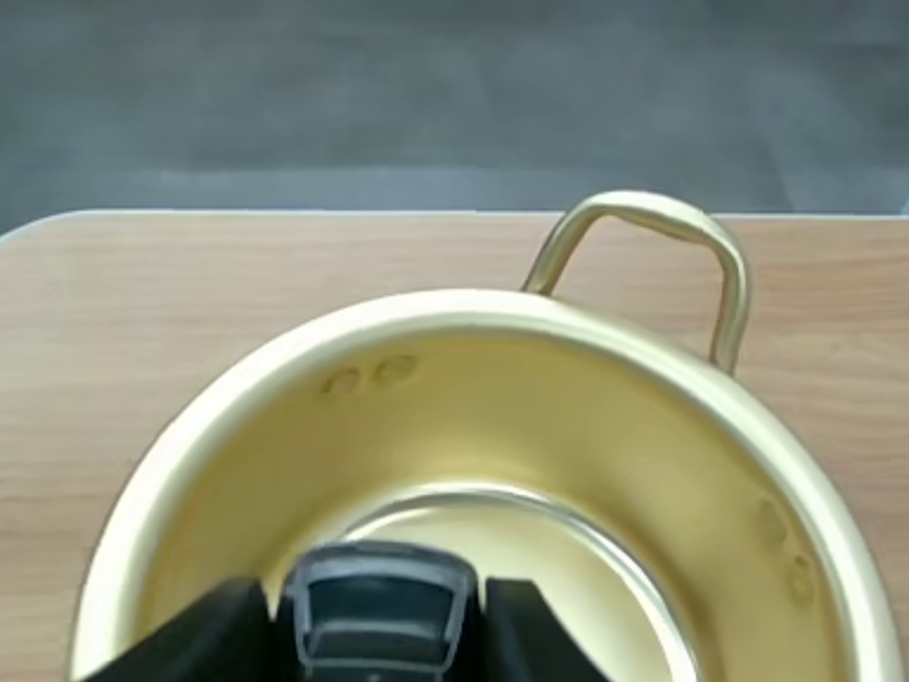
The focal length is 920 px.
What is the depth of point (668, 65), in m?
1.666
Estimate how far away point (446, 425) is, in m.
0.242
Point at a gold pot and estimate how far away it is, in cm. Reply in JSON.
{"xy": [526, 434], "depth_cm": 24.3}
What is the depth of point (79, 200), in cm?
132.7
